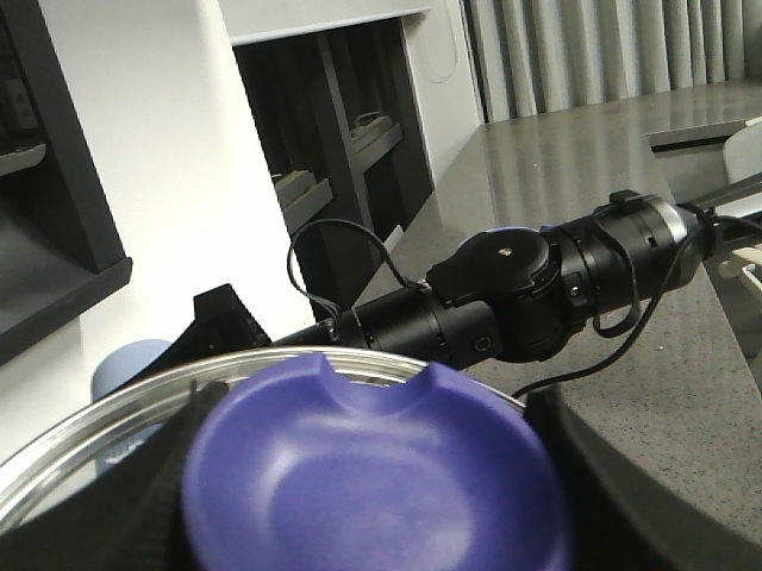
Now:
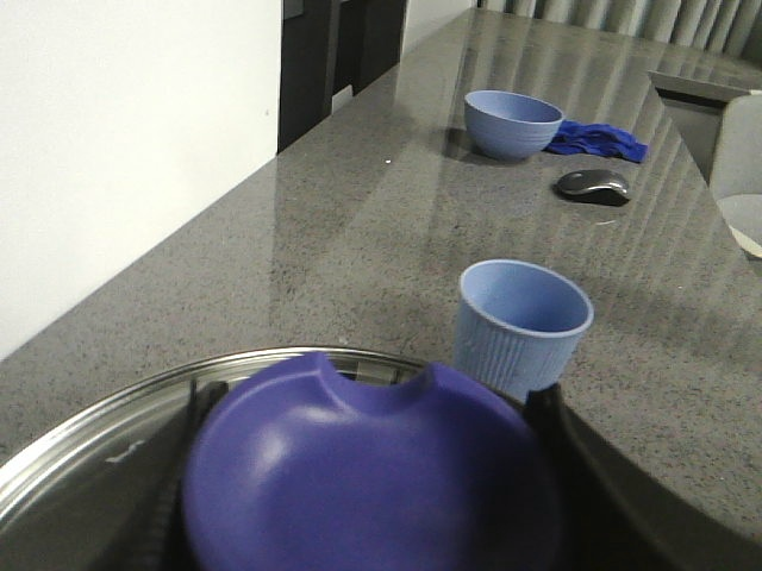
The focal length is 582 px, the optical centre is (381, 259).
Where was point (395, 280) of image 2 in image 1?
hidden
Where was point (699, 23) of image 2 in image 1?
[692, 62]
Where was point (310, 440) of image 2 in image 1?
moved
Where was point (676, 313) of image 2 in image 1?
[656, 397]
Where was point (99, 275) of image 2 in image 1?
hidden
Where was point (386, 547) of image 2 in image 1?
moved
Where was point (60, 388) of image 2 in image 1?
out of view
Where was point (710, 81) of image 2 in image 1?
[710, 121]
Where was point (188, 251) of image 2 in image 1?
hidden
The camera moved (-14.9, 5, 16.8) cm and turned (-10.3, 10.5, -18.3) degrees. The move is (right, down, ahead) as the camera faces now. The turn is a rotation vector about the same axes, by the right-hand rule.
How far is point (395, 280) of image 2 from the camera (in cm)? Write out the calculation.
Match in image 1: hidden, so can't triangulate
Depth by eye ≈ 55.3 cm
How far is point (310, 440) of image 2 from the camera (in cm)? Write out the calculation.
Match in image 1: it moved, so can't triangulate
Depth by eye ≈ 9.2 cm
